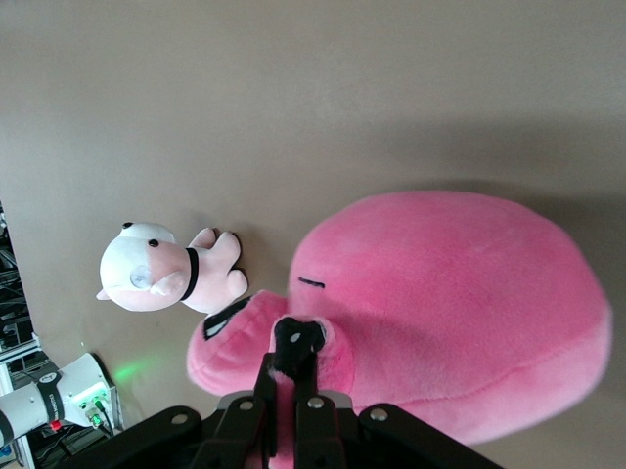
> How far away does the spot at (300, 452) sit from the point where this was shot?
approximately 3 inches
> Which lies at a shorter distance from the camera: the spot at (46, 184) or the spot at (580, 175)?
the spot at (580, 175)
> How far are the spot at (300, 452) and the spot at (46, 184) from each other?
approximately 47 inches
